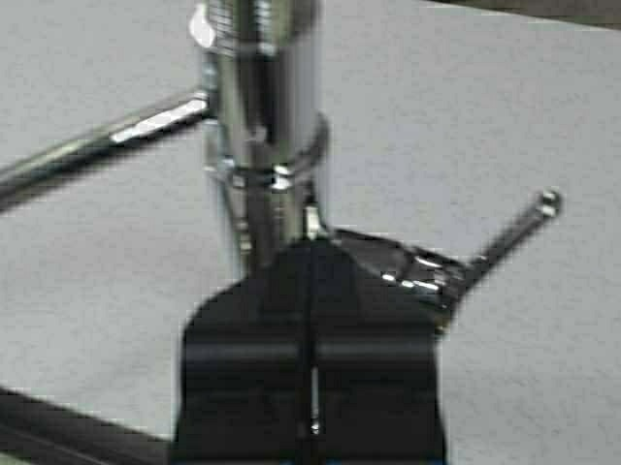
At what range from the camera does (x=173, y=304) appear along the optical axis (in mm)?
435

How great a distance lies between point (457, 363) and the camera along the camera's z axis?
407 mm

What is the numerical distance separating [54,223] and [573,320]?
0.38 m

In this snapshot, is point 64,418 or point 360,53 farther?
point 360,53

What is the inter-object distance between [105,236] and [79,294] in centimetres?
4.8

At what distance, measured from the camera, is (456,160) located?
0.50 metres

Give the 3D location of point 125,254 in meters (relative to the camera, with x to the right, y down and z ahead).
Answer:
(-0.155, 0.027, 0.458)

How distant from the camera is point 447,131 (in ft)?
1.68

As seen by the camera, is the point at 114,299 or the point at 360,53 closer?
the point at 114,299

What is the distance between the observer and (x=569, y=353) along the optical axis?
40.8 centimetres

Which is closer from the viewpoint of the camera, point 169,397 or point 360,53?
point 169,397

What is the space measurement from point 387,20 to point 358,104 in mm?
107

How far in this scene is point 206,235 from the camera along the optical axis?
1.512 feet

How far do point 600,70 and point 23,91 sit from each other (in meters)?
0.50

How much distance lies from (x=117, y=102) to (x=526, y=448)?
1.363ft

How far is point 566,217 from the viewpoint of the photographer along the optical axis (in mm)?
464

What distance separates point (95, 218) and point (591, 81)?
1.384 feet

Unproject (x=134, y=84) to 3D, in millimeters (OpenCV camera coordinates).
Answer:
(-177, -116, 543)

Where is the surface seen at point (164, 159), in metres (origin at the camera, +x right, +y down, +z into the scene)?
(-0.139, -0.047, 0.501)

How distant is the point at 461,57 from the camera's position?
55.5 cm

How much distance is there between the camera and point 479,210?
47.1 centimetres
